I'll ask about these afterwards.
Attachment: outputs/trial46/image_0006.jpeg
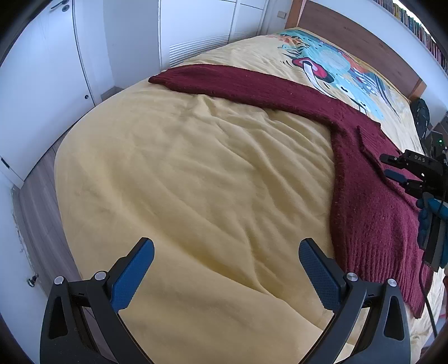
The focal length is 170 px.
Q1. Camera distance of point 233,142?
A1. 24.6 cm

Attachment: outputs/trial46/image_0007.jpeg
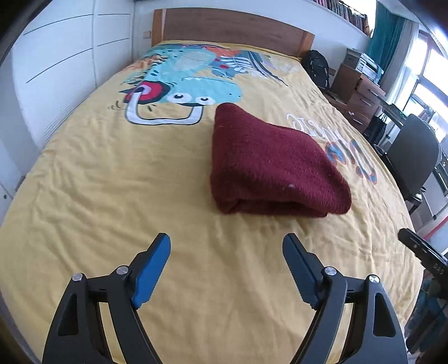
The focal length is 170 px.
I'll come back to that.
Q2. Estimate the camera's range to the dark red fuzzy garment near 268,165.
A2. 25.8 cm

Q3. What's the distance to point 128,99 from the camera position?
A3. 47.8 cm

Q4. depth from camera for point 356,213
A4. 32.8 cm

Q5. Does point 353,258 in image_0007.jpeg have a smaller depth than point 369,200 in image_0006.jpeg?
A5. no

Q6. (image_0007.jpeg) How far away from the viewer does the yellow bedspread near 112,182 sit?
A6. 27.2 cm

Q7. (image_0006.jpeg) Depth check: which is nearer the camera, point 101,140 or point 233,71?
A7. point 101,140

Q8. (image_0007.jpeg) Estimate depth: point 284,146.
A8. 29.8 cm

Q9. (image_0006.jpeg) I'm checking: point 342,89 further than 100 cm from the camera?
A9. no

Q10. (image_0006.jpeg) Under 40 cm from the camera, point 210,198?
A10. yes

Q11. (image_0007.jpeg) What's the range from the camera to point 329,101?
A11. 132.5 cm

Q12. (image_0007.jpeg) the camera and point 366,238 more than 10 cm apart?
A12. yes

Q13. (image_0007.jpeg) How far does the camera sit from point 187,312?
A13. 17.9 cm

